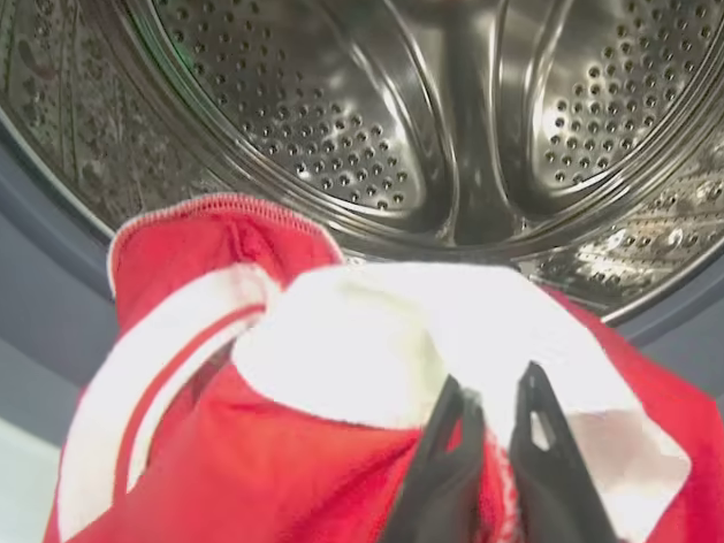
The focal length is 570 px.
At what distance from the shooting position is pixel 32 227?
224mm

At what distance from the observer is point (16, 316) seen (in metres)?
0.20

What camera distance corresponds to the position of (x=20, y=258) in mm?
214

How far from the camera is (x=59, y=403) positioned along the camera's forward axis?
197 millimetres

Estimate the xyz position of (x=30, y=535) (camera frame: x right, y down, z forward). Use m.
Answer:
(-0.116, 0.094, 0.220)

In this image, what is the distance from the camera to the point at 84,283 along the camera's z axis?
22.9 centimetres

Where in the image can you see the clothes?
[241,529]

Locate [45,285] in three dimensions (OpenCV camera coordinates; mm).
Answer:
(-107, 5, 217)

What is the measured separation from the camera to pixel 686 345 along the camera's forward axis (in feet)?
0.57

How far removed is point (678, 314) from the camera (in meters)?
0.19

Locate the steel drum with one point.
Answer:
[311,93]

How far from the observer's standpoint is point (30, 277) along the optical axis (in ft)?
0.70
